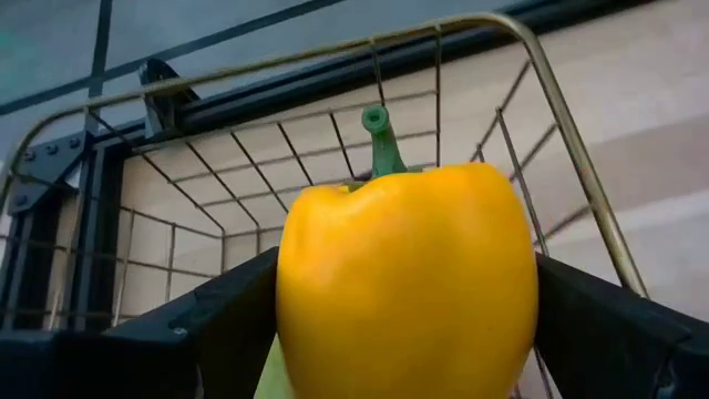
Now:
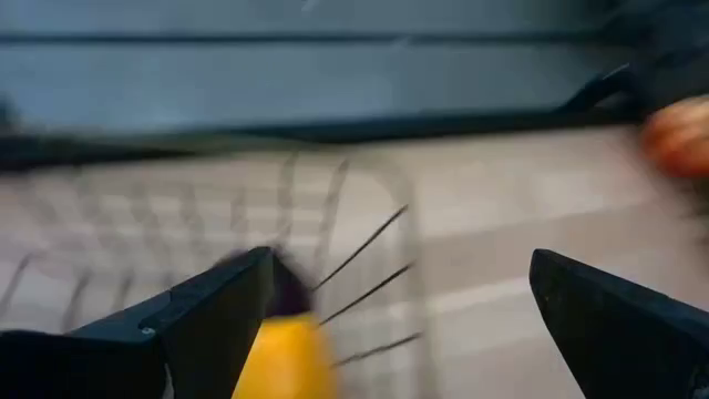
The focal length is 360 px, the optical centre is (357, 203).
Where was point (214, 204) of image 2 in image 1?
[355, 147]
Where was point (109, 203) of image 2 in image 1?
[263, 160]
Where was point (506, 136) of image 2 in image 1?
out of view
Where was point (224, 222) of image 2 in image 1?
[367, 163]
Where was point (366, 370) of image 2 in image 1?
hidden
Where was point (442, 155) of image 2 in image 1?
[615, 46]
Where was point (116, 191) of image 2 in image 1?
[267, 148]
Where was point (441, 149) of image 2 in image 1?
[612, 38]
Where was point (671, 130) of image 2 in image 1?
out of view
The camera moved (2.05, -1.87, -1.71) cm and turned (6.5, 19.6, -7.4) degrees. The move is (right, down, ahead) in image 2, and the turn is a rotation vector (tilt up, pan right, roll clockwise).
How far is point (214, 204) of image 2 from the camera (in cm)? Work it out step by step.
In image 1: (355, 147)
Lens distortion: small
With the camera's turn undone = (355, 147) rotated by (-6.5, -19.6, 7.4) degrees = (233, 178)
Disparity in y = 178 − 204 = -26 px
Pixels from centre = 178 − 203 = -25 px
Depth = (focal length × move down − pixels from centre × move ahead) ÷ disparity = (360 × (-1.87) − (-25) × (-1.71)) ÷ (-26) = (-673.2 − 42.75) ÷ (-26) = -715.95 ÷ (-26) = 27.5 cm
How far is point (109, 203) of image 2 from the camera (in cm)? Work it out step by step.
In image 1: (263, 160)
Lens distortion: small
With the camera's turn undone = (263, 160) rotated by (-6.5, -19.6, 7.4) degrees = (119, 175)
Disparity in y = 175 − 203 = -28 px
Pixels from centre = 175 − 203 = -28 px
Depth = (focal length × move down − pixels from centre × move ahead) ÷ disparity = (360 × (-1.87) − (-28) × (-1.71)) ÷ (-28) = (-673.2 − 47.88) ÷ (-28) = -721.08 ÷ (-28) = 25.8 cm
